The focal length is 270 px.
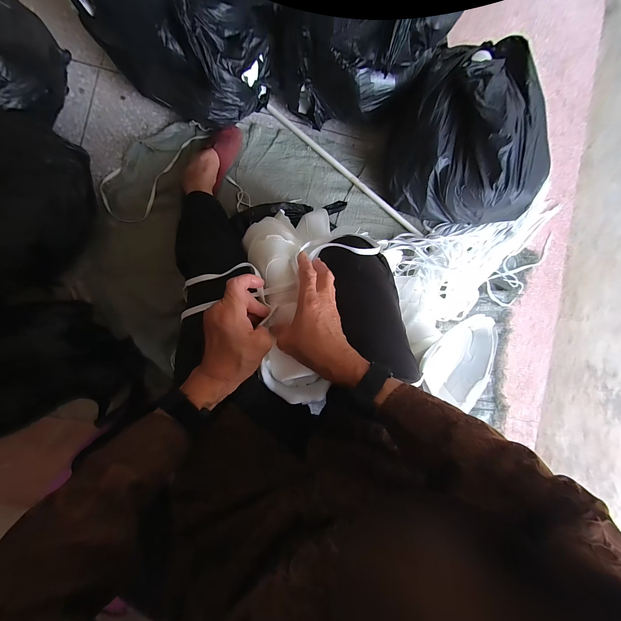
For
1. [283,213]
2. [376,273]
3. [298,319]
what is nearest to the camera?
[298,319]

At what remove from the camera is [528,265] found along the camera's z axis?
860mm

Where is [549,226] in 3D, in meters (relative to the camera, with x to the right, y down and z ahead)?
(0.767, -0.269, 0.867)

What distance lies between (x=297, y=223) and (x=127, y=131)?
647 mm

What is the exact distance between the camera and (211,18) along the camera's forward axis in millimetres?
523

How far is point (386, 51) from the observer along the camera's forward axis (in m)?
0.54

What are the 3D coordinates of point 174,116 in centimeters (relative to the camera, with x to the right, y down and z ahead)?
(-40.3, -57.4, 79.8)

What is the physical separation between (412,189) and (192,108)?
0.63 metres

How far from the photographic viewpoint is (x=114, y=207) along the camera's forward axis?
0.76 meters

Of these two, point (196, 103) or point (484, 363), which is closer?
point (484, 363)

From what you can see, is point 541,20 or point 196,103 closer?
point 196,103

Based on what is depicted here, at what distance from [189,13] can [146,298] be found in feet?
2.05

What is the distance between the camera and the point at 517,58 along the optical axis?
1.995ft

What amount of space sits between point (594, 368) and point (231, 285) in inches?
48.62

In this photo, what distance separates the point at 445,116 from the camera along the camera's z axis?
62.2 centimetres

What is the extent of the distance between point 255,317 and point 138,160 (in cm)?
74.0

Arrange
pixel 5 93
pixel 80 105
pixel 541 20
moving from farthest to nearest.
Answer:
pixel 541 20 > pixel 80 105 > pixel 5 93

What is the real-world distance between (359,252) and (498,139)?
0.48 meters

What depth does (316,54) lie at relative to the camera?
63.9 centimetres

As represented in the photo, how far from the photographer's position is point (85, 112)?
2.646 ft

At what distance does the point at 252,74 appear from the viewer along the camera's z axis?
2.208ft

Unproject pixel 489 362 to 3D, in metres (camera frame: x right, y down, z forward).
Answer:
(0.392, 0.113, 0.592)

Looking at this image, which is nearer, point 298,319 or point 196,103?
point 298,319
